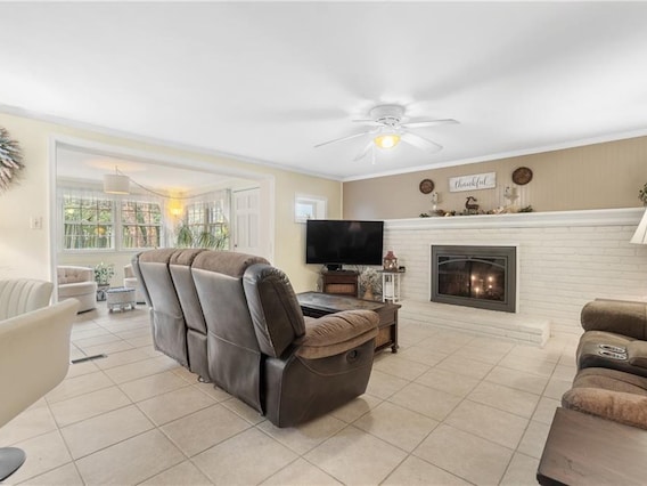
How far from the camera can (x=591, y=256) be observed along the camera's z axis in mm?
3744

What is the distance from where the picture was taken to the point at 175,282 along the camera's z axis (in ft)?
8.09

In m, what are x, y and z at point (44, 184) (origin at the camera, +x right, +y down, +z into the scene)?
(-2.67, -0.56, 3.17)

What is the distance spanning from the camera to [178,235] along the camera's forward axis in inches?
299

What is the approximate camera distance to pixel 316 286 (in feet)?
19.5

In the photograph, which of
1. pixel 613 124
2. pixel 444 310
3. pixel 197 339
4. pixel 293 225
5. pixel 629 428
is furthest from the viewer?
pixel 293 225

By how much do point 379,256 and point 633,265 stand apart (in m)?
3.17

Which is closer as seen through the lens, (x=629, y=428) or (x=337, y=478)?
(x=629, y=428)

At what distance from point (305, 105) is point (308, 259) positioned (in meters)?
3.17

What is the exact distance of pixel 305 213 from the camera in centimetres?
595

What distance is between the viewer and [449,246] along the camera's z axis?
4.84m

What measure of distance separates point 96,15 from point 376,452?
110 inches

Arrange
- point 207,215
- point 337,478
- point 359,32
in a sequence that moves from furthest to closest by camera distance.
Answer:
point 207,215
point 359,32
point 337,478

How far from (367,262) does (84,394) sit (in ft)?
13.5

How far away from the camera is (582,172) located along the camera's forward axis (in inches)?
152

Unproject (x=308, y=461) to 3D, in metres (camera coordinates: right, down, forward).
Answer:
(-0.08, 1.14, 1.71)

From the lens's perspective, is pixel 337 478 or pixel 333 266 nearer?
pixel 337 478

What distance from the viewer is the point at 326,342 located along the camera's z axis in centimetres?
193

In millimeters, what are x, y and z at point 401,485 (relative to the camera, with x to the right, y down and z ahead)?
(370, 1145, 1540)

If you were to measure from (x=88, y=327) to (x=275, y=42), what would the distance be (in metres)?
4.23

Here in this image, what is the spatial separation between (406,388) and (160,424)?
174 cm

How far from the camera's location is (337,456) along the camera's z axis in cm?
174

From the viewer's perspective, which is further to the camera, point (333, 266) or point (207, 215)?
point (207, 215)
